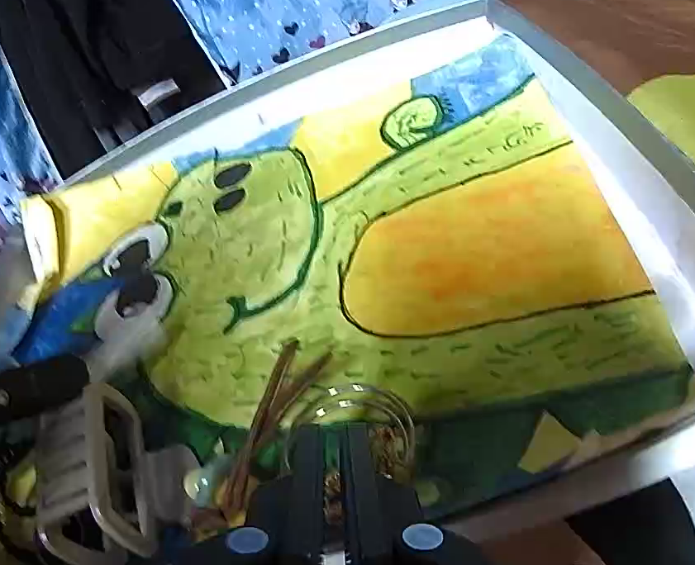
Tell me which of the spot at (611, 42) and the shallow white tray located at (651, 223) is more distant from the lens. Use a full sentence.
Of the two, the spot at (611, 42) and the shallow white tray located at (651, 223), the farther is the spot at (611, 42).
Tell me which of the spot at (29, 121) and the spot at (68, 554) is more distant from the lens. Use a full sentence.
Of the two, the spot at (29, 121) and the spot at (68, 554), the farther is the spot at (29, 121).
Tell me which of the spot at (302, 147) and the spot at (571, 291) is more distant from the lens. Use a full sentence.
Of the two, the spot at (302, 147) and the spot at (571, 291), the farther is the spot at (302, 147).
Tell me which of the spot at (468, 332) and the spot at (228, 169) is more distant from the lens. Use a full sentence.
Of the two, the spot at (468, 332) and the spot at (228, 169), the farther is the spot at (228, 169).
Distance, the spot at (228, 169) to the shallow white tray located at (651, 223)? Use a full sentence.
distance from the spot at (228, 169) to the shallow white tray located at (651, 223) is roughly 22.5 centimetres
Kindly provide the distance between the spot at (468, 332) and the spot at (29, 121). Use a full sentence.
Measured in 3D, the distance from the spot at (468, 332) to the spot at (29, 121) is 102.4 centimetres.
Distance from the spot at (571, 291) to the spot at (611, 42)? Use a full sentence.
As the crow flies, the spot at (611, 42) to the spot at (571, 291) is 17.3 centimetres.
